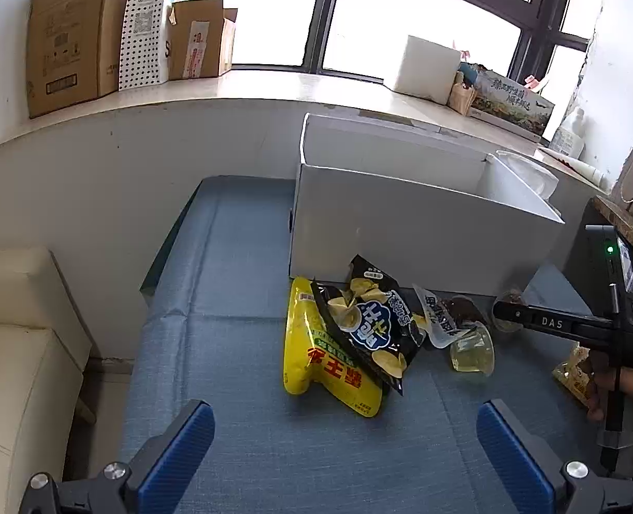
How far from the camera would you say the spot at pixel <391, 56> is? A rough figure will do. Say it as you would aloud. seven hundred ninety-one millimetres
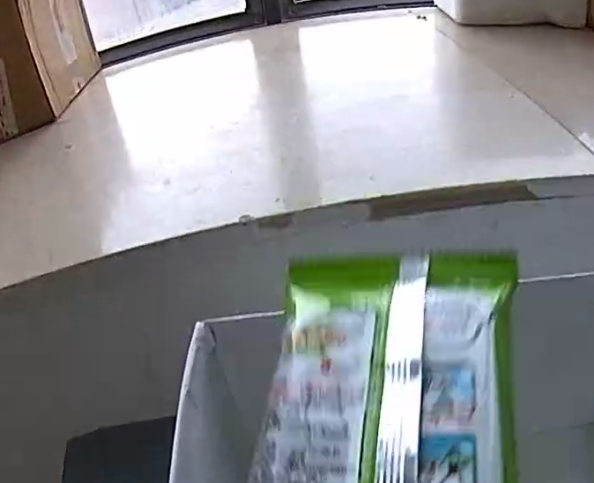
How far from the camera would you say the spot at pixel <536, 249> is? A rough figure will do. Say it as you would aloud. two hundred eighty-nine millimetres
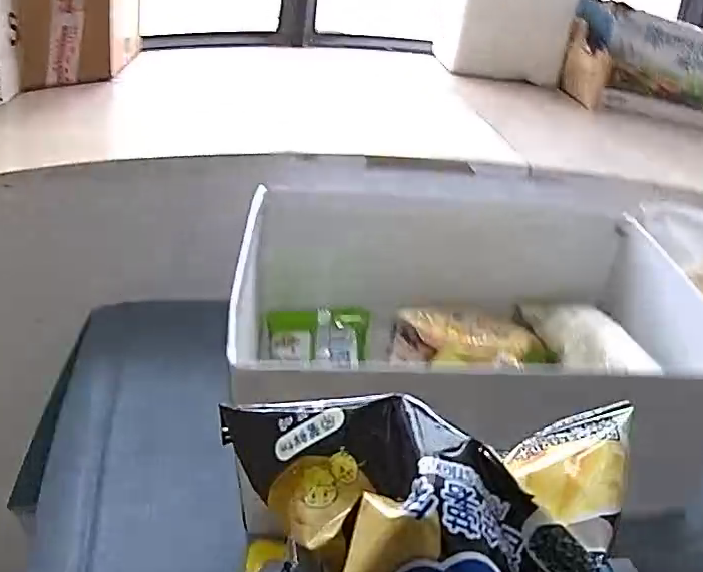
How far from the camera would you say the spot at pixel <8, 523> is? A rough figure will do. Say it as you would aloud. six hundred thirty-one millimetres
